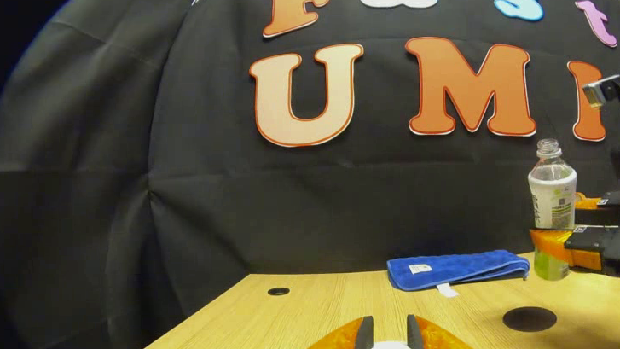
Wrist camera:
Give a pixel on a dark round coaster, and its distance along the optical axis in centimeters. (530, 318), 29 centimeters
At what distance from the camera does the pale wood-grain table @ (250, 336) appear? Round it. about 41 centimeters
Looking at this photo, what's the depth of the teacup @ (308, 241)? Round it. No teacup in view, so I can't say.
